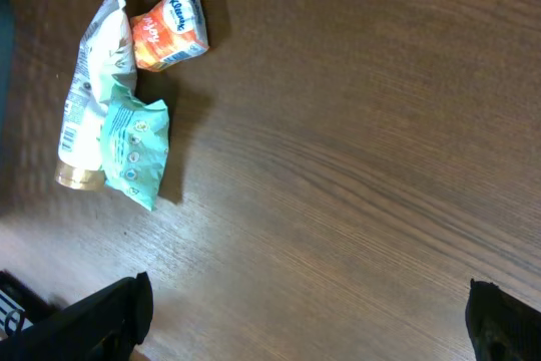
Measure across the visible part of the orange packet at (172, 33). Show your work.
Real size ≈ 7.0 cm
Edges: (134, 39), (205, 29)
Size in the image = √((205 − 134)² + (39 − 29)²) = 72 px
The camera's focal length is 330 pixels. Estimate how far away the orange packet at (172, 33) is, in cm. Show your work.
Depth = focal length × real size / size in the image = 330 × 7.0 / 72 = 32.1 cm
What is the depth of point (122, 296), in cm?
8.5
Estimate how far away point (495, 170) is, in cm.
23.5
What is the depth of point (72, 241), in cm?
42.1
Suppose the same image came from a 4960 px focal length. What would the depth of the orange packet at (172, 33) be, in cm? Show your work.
Depth = focal length × real size / size in the image = 4960 × 7.0 / 72 = 482.2 cm
